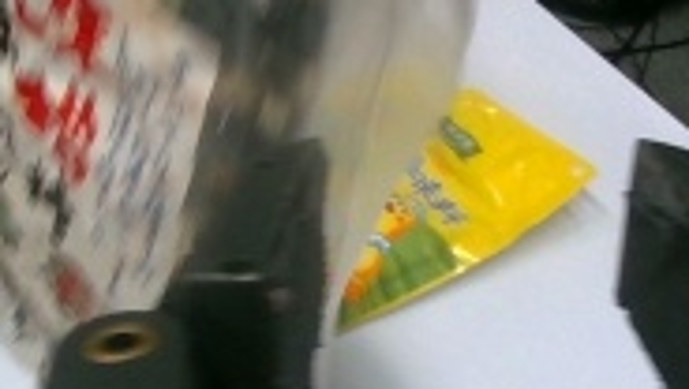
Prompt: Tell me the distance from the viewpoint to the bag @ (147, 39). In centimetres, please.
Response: 15.8

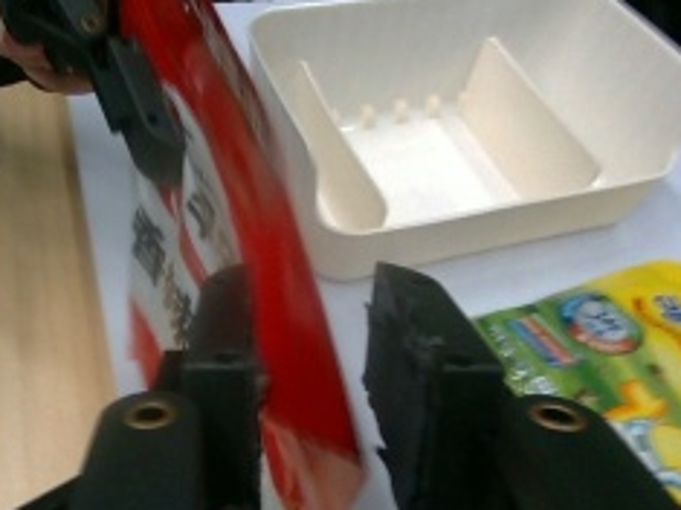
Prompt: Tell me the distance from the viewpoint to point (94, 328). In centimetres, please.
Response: 33.3

